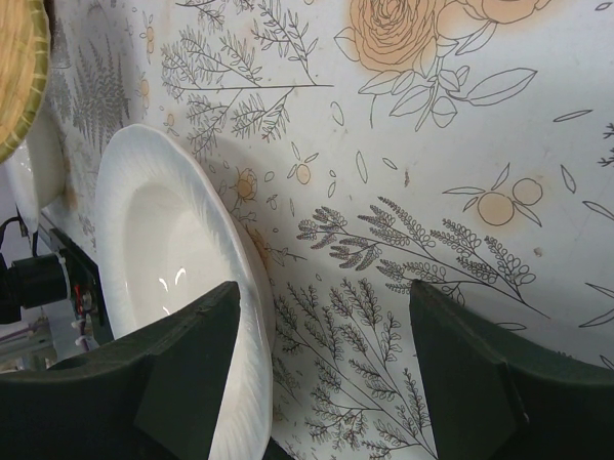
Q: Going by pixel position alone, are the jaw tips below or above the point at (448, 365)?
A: The jaw tips appear above the point at (448, 365) in the picture.
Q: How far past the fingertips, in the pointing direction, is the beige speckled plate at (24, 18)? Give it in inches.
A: About 7.0 in.
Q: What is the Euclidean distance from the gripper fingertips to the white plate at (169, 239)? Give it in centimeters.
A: 16.4 cm in a straight line.
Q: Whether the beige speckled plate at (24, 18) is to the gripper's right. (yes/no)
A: No.
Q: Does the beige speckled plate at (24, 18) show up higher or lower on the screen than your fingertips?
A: The beige speckled plate at (24, 18) is higher in the photo.
